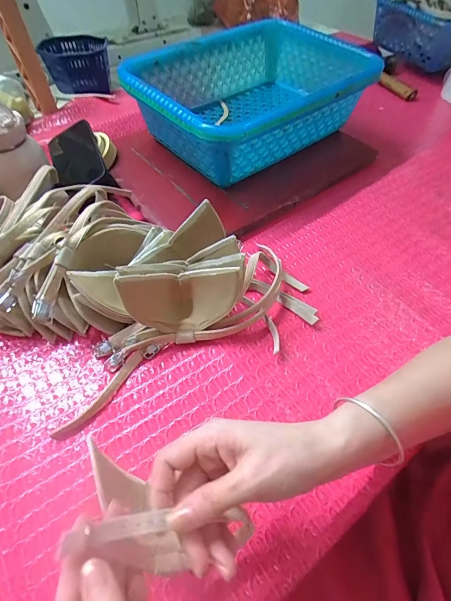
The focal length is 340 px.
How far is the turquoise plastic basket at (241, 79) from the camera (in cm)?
55.2
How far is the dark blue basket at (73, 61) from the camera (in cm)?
64.7
